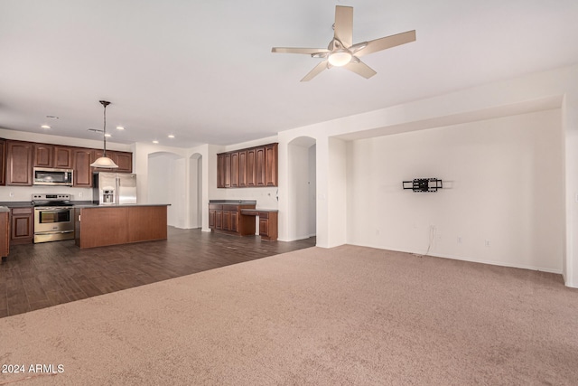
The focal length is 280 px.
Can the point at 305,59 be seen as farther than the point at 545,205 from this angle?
No

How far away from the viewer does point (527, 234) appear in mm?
4406

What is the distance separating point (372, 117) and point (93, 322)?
16.8 feet

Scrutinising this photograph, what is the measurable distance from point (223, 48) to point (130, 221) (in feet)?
17.0

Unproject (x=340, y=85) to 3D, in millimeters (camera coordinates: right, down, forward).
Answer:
(761, -1575, 4109)

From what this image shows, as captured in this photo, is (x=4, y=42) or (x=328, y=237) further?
(x=328, y=237)

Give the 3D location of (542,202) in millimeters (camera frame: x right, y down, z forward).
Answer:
(3872, 152, 4285)

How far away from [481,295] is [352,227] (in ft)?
11.1

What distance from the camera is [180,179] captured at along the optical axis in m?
10.1

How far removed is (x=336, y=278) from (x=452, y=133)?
3.49 metres

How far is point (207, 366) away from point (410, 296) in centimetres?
237

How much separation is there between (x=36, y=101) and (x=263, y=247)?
15.9ft

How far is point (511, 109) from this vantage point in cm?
419

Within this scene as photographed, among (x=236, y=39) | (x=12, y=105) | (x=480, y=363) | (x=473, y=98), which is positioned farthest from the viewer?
(x=12, y=105)

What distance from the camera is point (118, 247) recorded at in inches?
242

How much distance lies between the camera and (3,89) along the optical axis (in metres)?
4.22

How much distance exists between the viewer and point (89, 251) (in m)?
5.66

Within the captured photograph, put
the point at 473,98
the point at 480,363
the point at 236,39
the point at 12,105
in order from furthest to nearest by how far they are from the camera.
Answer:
the point at 12,105
the point at 473,98
the point at 236,39
the point at 480,363

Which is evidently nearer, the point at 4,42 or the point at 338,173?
the point at 4,42

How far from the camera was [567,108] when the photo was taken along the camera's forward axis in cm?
352

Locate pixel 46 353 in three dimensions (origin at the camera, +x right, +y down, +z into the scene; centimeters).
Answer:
(-178, 118, 206)

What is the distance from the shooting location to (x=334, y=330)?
7.99ft

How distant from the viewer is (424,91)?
433cm
